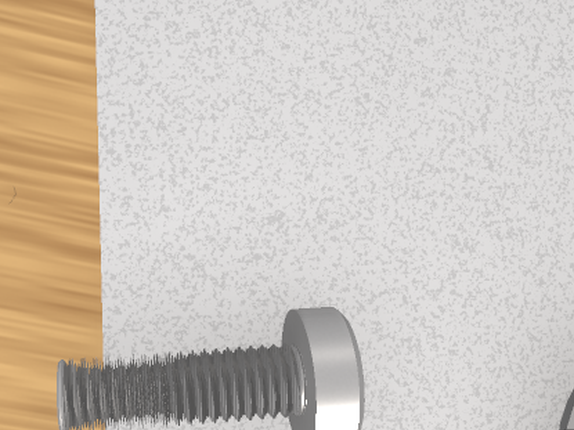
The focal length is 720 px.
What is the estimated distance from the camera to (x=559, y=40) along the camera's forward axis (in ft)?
0.775

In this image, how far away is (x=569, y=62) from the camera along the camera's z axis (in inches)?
9.33

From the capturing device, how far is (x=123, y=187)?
0.204m

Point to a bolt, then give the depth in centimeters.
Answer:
(234,385), 18.3 centimeters

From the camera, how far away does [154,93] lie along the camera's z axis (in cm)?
20.6

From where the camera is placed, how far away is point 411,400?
0.224m
